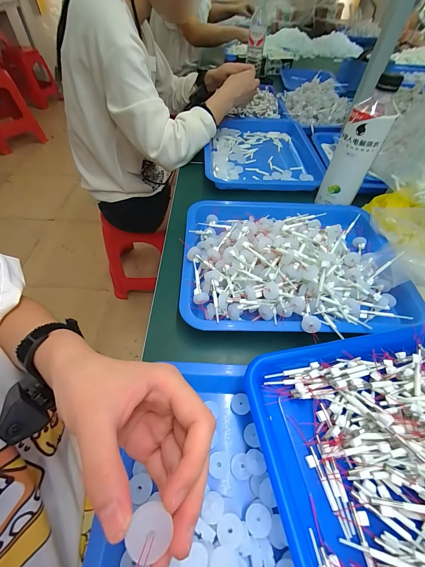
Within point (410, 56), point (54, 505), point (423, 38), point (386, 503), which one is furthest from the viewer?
point (423, 38)

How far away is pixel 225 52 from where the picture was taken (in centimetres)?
127.0

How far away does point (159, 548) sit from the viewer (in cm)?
11.4

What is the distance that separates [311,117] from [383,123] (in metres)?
0.426

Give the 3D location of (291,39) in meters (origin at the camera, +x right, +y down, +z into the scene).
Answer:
(0.452, -1.392, 1.451)

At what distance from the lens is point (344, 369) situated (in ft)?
0.857

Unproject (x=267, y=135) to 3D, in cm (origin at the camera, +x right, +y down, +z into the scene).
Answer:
(15.6, -41.6, 71.7)

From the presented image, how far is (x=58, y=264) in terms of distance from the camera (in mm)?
1406

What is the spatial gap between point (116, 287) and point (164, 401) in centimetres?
106.1

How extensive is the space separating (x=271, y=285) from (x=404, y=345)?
0.157 m

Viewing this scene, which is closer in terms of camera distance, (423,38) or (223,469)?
(223,469)

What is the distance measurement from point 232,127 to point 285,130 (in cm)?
15.2

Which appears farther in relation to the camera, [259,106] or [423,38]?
[423,38]

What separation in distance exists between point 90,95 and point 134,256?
0.911 meters

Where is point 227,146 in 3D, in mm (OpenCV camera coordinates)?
(39, -354, 656)

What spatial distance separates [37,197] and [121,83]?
1782 mm

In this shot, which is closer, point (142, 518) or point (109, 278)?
point (142, 518)

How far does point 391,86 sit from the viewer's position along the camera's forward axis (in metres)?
0.365

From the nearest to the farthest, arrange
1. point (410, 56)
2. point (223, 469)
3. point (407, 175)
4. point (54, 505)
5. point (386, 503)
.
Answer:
point (386, 503) → point (223, 469) → point (54, 505) → point (407, 175) → point (410, 56)

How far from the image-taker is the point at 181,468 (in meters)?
0.127

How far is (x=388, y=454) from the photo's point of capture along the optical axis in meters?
0.211

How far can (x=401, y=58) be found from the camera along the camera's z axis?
4.131ft

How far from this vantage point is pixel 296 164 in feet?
2.100
